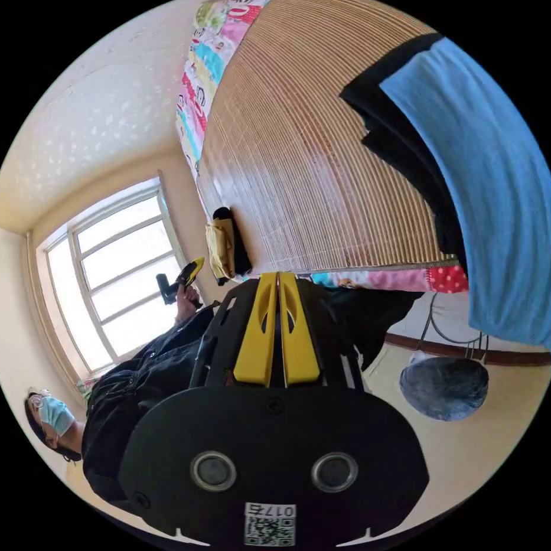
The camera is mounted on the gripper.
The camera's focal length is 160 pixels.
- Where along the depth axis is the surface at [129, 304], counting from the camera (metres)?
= 1.449
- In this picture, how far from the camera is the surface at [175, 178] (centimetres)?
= 144.3
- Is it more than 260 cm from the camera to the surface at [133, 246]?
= No
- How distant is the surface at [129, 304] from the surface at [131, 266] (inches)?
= 17.6
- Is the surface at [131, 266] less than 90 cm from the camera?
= No
